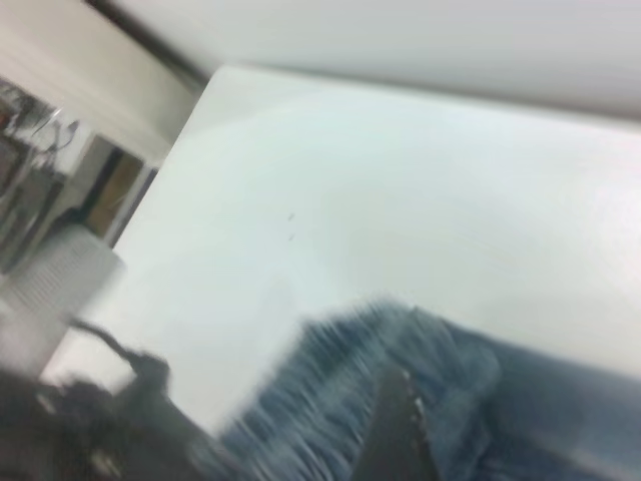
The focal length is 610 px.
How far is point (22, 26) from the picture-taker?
2.498ft

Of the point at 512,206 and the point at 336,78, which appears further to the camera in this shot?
the point at 336,78

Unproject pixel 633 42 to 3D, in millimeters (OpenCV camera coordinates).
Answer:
(201, -128, 387)

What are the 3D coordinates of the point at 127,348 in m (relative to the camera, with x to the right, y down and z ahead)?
(-0.229, 0.125, 0.748)

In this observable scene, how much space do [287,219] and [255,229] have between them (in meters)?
0.049

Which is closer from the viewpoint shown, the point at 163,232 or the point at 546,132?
the point at 546,132

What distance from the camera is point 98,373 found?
768 millimetres

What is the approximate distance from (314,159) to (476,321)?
0.271 m

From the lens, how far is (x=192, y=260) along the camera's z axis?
72.7 cm

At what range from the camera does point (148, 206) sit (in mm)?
862

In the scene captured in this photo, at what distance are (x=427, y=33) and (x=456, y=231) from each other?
0.166m

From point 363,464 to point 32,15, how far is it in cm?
82.9

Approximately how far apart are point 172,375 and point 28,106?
1630mm

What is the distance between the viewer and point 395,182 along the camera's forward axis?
0.542m

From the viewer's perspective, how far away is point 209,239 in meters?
0.718

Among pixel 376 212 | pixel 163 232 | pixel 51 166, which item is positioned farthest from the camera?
pixel 51 166

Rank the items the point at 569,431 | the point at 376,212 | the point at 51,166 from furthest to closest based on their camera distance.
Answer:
1. the point at 51,166
2. the point at 376,212
3. the point at 569,431

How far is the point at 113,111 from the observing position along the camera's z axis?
883 millimetres

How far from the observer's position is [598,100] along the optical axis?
18.19 inches

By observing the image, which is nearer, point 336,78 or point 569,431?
point 569,431

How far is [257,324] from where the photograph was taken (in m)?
0.596

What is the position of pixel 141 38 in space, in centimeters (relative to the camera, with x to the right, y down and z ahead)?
(-26.5, -31.8, 94.1)

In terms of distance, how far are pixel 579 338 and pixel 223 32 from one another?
21.65 inches
